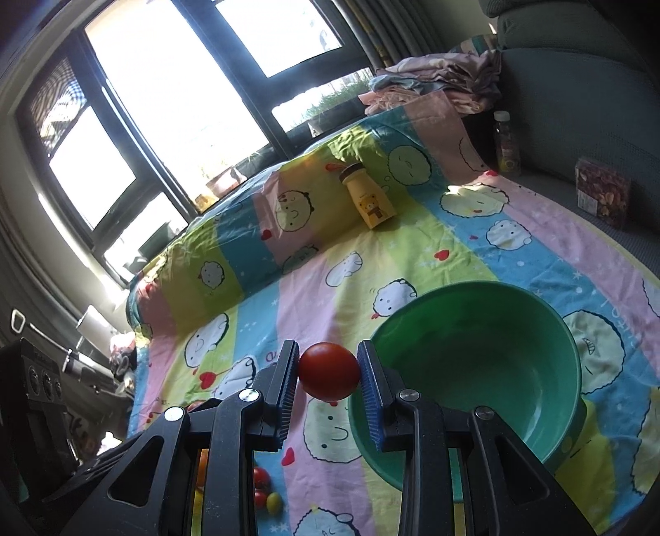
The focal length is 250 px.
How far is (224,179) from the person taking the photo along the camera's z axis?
116.8 cm

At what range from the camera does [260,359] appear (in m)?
0.399

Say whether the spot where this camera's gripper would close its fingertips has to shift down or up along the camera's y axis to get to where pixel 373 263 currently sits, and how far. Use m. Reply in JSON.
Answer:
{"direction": "up", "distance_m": 0.069}

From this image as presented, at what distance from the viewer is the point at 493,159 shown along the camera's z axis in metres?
0.485

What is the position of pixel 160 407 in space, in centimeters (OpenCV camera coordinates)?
(-38.6, 28.8, 44.0)

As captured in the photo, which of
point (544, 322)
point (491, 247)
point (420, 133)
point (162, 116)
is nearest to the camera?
point (544, 322)

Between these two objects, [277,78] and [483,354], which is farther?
[277,78]

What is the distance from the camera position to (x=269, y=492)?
8.93 inches

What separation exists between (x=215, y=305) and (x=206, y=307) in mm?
32

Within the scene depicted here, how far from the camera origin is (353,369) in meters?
0.106

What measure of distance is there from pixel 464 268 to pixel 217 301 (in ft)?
1.881

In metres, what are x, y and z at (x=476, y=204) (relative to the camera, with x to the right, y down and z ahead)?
(0.296, -0.156, 0.431)

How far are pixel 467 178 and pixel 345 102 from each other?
0.932m

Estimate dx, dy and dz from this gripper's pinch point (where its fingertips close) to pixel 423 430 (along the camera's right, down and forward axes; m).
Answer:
(0.026, 0.005, -0.070)

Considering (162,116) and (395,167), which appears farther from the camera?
(162,116)

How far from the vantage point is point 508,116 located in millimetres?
364

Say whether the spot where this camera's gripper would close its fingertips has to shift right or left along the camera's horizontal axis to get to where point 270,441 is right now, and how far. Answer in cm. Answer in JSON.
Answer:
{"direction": "left", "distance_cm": 1.8}

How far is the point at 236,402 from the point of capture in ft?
0.236

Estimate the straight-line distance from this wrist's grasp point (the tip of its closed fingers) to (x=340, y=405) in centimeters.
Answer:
18.0

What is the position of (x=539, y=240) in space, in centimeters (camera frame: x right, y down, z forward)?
(33.4, -6.6, 29.6)

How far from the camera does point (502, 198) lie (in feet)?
1.355

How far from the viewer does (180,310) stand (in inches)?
24.76

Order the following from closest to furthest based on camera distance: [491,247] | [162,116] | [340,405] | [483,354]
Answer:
[483,354] → [340,405] → [491,247] → [162,116]

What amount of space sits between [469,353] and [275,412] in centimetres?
24.6

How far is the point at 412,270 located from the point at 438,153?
348 millimetres

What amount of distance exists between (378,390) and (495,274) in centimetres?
31.4

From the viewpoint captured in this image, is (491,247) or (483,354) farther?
(491,247)
